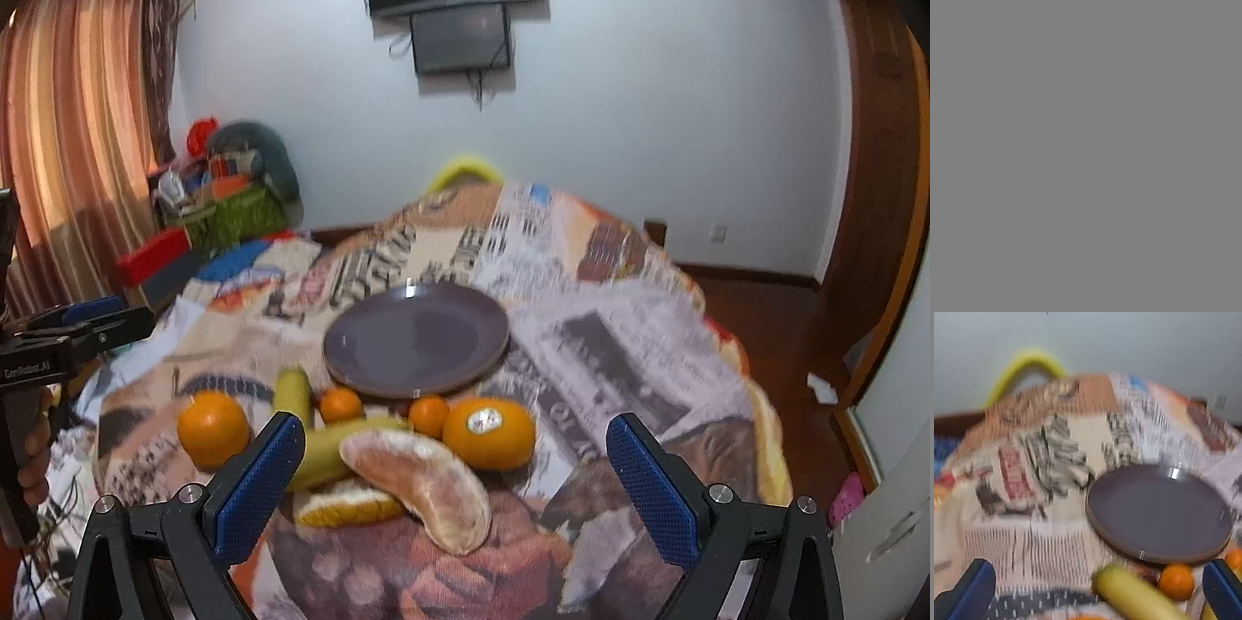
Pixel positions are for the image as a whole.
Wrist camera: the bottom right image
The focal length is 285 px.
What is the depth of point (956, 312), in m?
1.122
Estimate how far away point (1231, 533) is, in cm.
34.0
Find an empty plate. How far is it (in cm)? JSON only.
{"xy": [1159, 520], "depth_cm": 36.2}
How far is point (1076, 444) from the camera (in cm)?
53.5
